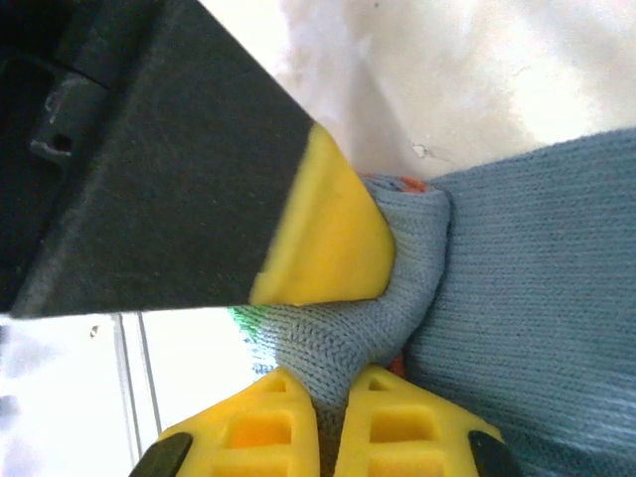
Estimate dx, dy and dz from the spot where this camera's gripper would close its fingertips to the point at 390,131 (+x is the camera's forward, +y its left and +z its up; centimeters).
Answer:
(2.2, -2.1, 6.8)

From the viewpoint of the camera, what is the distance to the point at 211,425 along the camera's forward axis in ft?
0.21

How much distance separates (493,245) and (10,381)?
66.1 centimetres

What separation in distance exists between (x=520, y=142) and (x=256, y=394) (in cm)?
8.0

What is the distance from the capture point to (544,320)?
0.269 feet

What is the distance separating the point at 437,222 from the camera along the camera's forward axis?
0.09 m

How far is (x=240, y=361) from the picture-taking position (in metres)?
0.16

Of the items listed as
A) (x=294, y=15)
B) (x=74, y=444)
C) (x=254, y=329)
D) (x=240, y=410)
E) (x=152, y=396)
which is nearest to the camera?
(x=240, y=410)

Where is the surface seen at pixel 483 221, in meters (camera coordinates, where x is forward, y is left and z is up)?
(0.093, -0.039, 0.005)

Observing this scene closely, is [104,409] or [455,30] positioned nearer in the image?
[455,30]

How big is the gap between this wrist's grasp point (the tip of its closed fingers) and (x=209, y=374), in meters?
0.10

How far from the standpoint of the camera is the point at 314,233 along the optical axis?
0.229 feet

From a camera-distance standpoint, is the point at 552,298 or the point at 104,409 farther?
the point at 104,409

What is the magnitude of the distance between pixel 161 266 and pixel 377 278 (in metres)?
0.05

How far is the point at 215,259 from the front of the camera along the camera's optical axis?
2.40 inches

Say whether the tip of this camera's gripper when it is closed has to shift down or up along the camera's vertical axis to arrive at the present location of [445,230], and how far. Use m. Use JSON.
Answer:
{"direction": "up", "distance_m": 0.038}

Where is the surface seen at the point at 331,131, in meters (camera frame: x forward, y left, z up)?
(0.133, -0.004, 0.038)

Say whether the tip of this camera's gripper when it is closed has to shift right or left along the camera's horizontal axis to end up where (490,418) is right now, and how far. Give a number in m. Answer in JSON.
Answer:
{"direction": "right", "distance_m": 0.038}

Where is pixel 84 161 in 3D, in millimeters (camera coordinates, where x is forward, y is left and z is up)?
(53, 32, 11)

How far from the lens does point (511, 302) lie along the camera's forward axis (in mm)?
87

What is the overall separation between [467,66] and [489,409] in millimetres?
84

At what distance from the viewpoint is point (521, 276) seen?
0.09m

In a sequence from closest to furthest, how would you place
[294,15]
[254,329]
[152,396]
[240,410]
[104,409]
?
1. [240,410]
2. [254,329]
3. [294,15]
4. [152,396]
5. [104,409]

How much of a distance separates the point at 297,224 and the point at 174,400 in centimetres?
16.6

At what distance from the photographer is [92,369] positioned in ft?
0.94

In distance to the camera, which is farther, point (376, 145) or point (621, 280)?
point (376, 145)

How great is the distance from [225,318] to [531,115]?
0.14 meters
